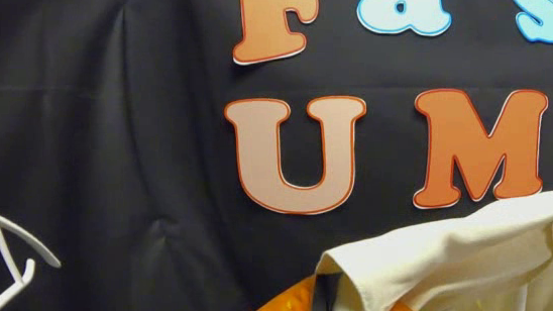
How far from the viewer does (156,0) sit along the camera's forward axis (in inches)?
30.98

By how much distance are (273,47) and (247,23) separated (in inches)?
4.12

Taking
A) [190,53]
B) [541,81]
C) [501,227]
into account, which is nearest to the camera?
[501,227]

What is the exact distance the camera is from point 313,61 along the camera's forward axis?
0.701 meters

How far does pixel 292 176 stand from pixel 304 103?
0.191 metres

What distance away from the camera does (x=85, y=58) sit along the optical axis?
0.635 metres

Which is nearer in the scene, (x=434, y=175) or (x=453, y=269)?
(x=453, y=269)

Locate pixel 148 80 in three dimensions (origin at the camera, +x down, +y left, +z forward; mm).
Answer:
(-212, 340, 779)

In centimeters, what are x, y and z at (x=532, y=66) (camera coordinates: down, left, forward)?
(-23.6, -60.8, 56.8)

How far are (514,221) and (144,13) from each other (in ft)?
3.133

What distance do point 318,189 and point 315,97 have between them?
0.778ft

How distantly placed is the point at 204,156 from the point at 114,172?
0.245 m

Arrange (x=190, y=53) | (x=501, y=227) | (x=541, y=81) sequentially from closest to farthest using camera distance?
(x=501, y=227), (x=541, y=81), (x=190, y=53)

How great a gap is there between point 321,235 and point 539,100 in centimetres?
65.7

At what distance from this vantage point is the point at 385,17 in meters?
0.660

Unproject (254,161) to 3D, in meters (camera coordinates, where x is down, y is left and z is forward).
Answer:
(0.016, 0.052, 0.764)

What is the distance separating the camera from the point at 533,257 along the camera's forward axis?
13.0cm

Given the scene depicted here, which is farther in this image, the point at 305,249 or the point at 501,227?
the point at 305,249

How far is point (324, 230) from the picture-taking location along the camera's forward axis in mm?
747

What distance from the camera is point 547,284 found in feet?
0.432

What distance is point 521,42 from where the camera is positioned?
0.574m

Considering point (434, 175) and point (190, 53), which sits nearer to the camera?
point (434, 175)

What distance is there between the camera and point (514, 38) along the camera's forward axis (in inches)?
22.85
